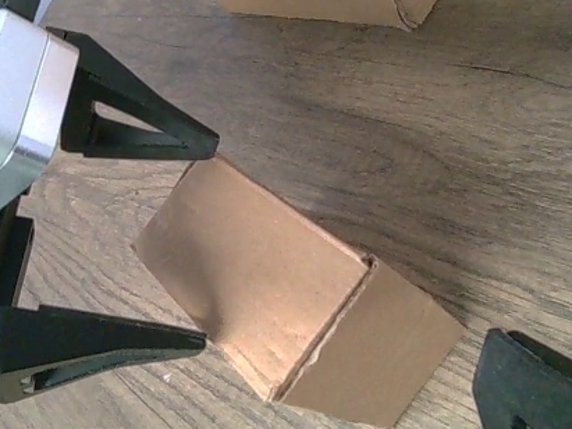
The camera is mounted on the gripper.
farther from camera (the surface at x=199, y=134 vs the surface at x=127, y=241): The surface at x=127, y=241.
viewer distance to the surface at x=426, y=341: 24.8 cm.
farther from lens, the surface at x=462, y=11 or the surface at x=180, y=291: The surface at x=462, y=11.
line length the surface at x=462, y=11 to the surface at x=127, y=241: 28.8 cm.
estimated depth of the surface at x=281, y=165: 36.5 cm.
